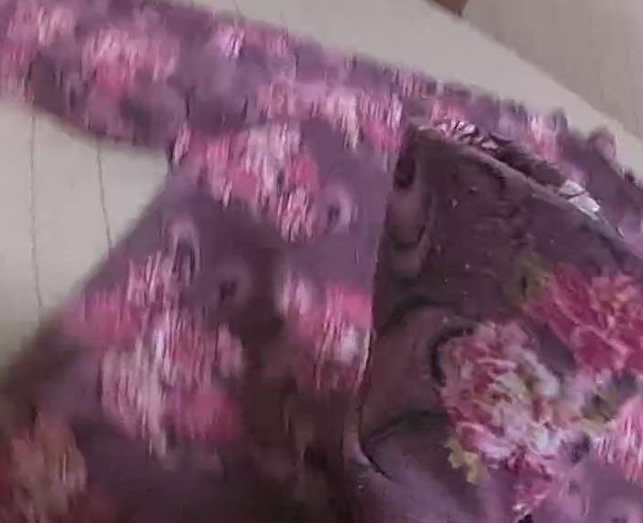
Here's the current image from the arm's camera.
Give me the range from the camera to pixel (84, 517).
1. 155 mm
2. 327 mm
1

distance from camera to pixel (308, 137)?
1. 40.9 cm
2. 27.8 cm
2

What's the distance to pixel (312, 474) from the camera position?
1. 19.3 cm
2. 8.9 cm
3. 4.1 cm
1

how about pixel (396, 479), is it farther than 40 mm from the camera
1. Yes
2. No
1

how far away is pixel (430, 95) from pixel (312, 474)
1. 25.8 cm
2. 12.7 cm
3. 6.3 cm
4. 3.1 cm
1

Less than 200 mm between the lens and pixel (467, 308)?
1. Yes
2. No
1

